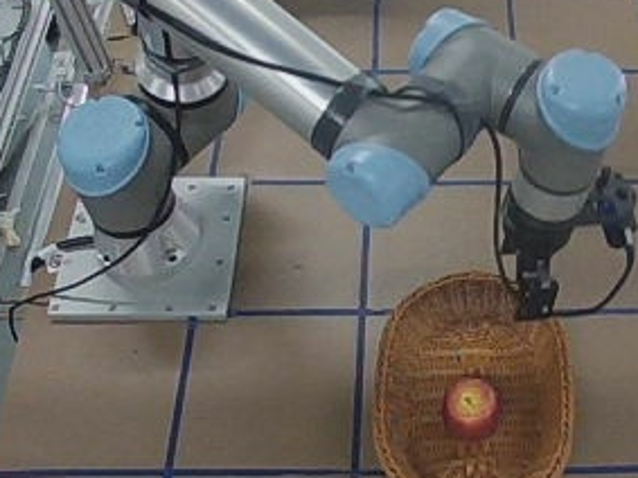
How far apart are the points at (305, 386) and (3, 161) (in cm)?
158.2
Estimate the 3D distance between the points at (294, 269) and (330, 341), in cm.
13.9
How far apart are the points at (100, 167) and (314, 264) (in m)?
0.325
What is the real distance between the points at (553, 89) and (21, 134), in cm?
203.1
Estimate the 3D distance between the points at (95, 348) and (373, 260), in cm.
40.7
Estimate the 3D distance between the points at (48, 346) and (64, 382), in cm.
6.6
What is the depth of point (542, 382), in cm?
109.4
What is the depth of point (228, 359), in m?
1.149
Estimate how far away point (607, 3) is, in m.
1.506
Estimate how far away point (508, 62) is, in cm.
72.8
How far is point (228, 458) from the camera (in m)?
1.076
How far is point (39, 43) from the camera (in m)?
2.431
